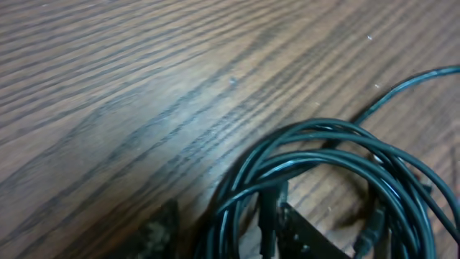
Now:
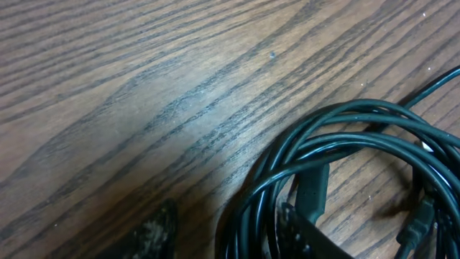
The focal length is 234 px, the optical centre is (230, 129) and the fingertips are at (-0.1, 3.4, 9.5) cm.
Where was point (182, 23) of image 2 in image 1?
[144, 54]
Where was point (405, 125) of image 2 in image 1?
[356, 140]
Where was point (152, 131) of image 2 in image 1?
[117, 160]
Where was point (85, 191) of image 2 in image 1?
[49, 224]
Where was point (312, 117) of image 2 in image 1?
[271, 137]
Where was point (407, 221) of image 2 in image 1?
[363, 228]
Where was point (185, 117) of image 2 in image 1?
[149, 144]
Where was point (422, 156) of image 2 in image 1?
[371, 169]
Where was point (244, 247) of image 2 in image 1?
out of view
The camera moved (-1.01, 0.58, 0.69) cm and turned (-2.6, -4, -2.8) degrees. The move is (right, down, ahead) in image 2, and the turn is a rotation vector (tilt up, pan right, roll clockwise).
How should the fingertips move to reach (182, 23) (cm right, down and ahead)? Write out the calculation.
Match in image 1: (144, 54)
Lens distortion: small
Without the rotation = (144, 54) rotated by (2.6, 4, 2.8) degrees = (165, 40)
Parallax in x = 165 − 182 = -17 px
Pixels from centre = 165 − 230 = -65 px
Depth = (focal length × move right − pixels from centre × move ahead) / parallax = (234 × (-1.01) − (-65) × 0.69) / (-17) = (-236.34 − (-44.85)) / (-17) = -191.49 / (-17) = 11.3 cm
Right of the camera = (x − centre x) × depth / focal length = (182 − 230) × 11.3 / 234 = -2.3 cm
Down from the camera = (y − centre y) × depth / focal length = (23 − 129) × 11.3 / 234 = -5.1 cm
Offset = (right, down, depth) − fingertips = (-2.3, -5.1, 11.3) − (-0.1, 3.4, 9.5) = (-2.2, -8.5, 1.8) cm
Is that point where the fingertips would close? no
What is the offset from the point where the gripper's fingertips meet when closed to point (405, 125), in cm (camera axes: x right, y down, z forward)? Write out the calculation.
Match in image 1: (356, 140)
Lens distortion: small
Without the rotation = (356, 140) rotated by (2.6, 4, 2.8) degrees = (377, 136)
Parallax in x = 377 − 405 = -28 px
Pixels from centre = 377 − 230 = 147 px
Depth = (focal length × move right − pixels from centre × move ahead) / parallax = (234 × (-1.01) − 147 × 0.69) / (-28) = (-236.34 − 101.43) / (-28) = -337.77 / (-28) = 12.1 cm
Right of the camera = (x − centre x) × depth / focal length = (405 − 230) × 12.1 / 234 = 9.0 cm
Down from the camera = (y − centre y) × depth / focal length = (125 − 129) × 12.1 / 234 = -0.2 cm
Offset = (right, down, depth) − fingertips = (9.0, -0.2, 12.1) − (-0.1, 3.4, 9.5) = (9.1, -3.6, 2.6) cm
Is that point where the fingertips would close? no
